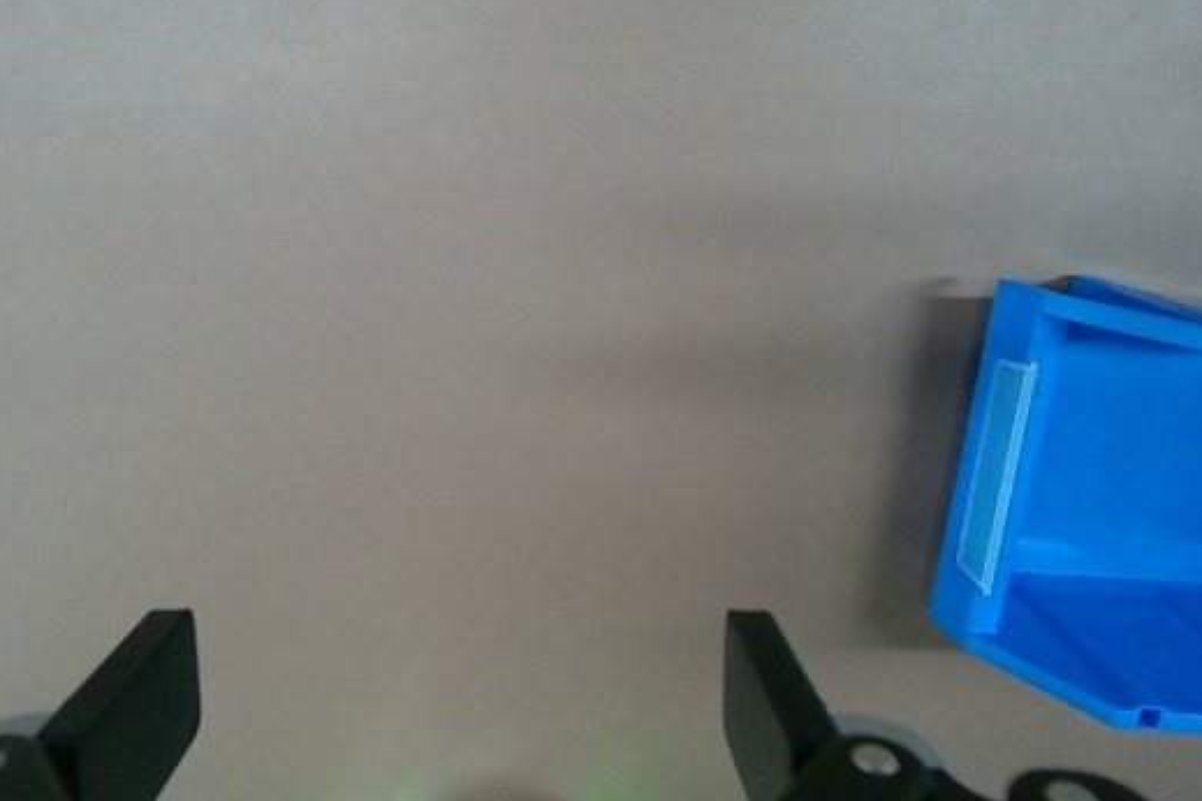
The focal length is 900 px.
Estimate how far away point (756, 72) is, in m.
0.57
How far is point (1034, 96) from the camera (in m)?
0.57
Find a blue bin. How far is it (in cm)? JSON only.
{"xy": [1096, 559], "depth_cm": 65.2}
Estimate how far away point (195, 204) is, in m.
0.60
